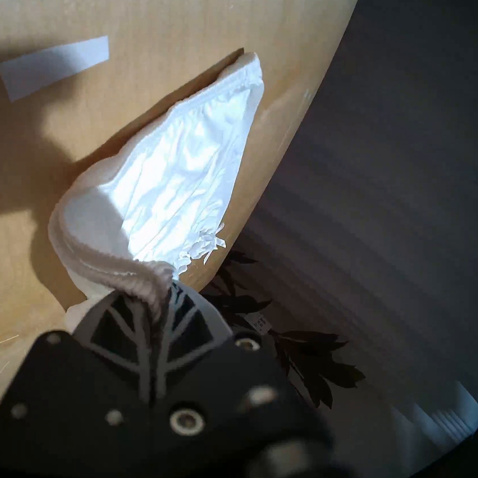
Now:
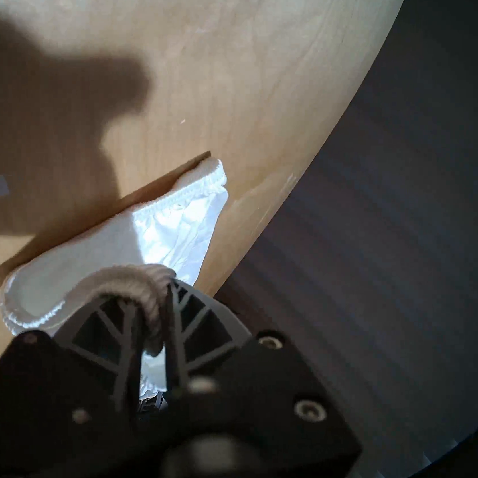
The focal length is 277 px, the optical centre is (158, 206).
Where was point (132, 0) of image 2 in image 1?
out of view
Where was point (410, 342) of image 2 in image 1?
[430, 264]
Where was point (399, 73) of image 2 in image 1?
[389, 0]
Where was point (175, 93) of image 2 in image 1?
out of view
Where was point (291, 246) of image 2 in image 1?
[304, 185]
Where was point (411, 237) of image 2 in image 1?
[421, 159]
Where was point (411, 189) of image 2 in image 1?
[415, 111]
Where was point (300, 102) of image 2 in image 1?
[313, 6]
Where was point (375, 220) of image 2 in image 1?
[384, 146]
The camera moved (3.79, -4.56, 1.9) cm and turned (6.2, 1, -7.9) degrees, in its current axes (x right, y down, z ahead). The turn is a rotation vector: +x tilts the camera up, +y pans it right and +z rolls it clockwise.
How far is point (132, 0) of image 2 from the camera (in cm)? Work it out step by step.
Match in image 1: out of view, so can't triangulate
Depth by eye ≈ 7.7 cm
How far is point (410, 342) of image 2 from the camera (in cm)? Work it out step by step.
Match in image 1: (430, 264)
Lens distortion: too large to triangulate
Depth by eye ≈ 74.3 cm
